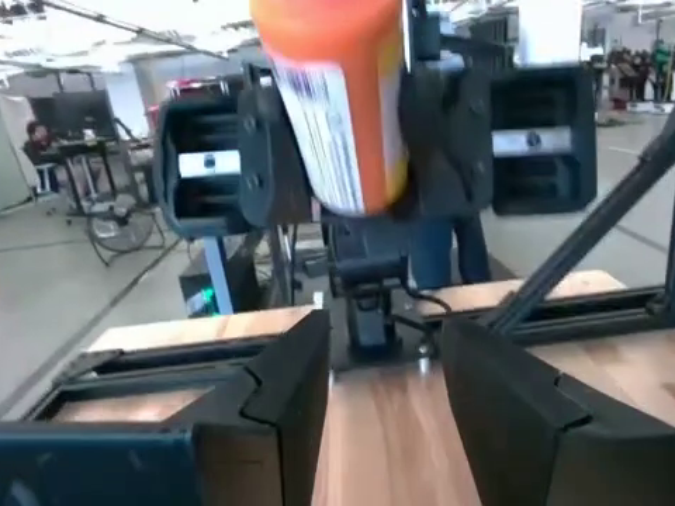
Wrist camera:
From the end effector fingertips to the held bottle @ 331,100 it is 67 mm.
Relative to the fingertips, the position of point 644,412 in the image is lower.
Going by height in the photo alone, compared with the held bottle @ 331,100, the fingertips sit lower.
